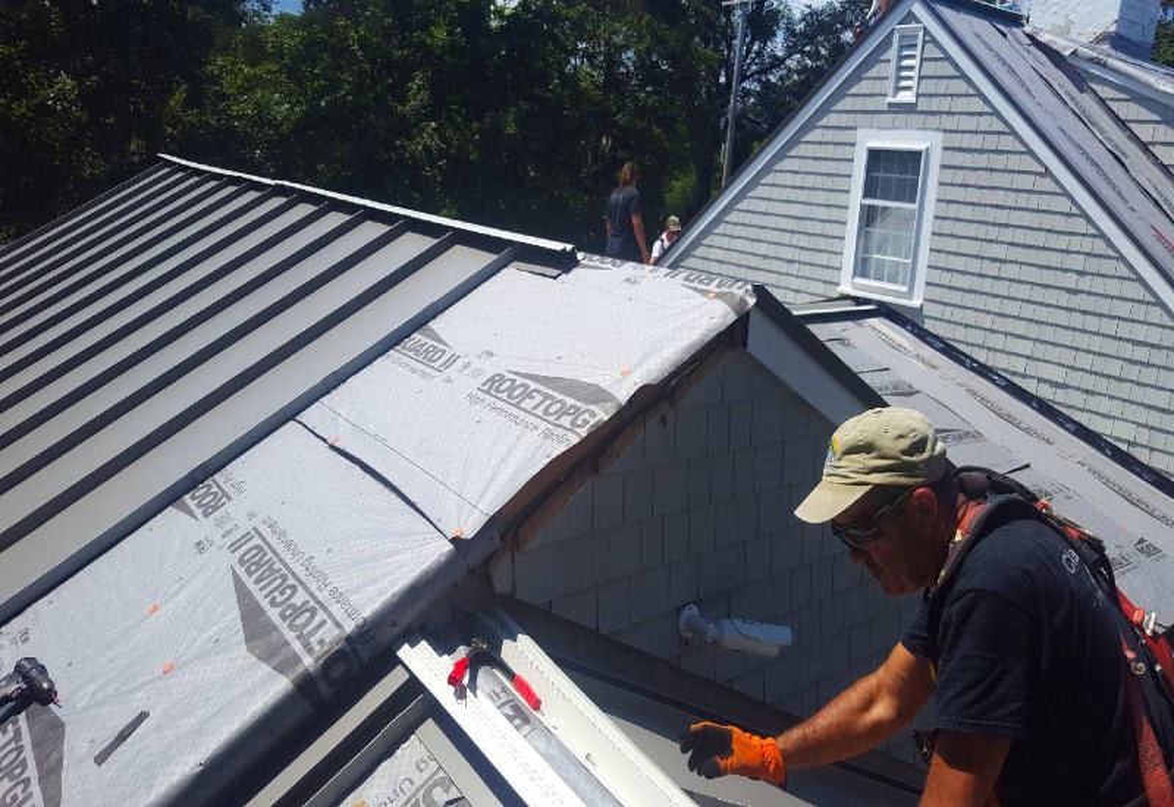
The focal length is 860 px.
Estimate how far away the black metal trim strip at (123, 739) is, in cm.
231.2
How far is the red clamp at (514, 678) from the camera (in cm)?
237.7
